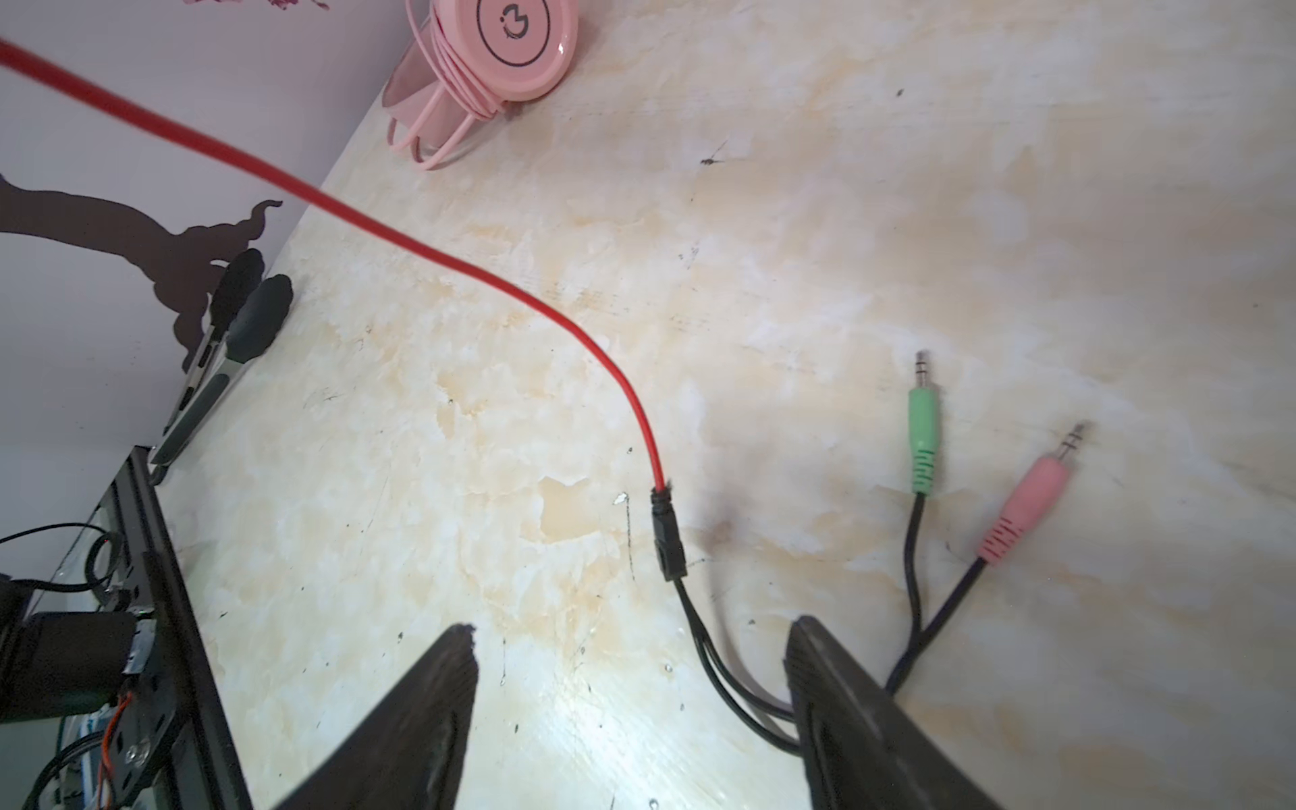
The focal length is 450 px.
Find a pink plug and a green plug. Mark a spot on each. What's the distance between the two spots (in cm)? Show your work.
Pink plug: at (1037, 493), depth ≈ 13.7 cm
Green plug: at (925, 420), depth ≈ 15.5 cm
Gap across the image ≈ 2.9 cm
Depth gap = 15.5 - 13.7 = 1.8 cm
Total distance = √(gap across the image² + depth gap²) = √(2.9² + 1.8²) = 3.4 cm
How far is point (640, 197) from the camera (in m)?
0.274
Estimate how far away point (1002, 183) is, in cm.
17.6
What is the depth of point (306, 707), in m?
0.256
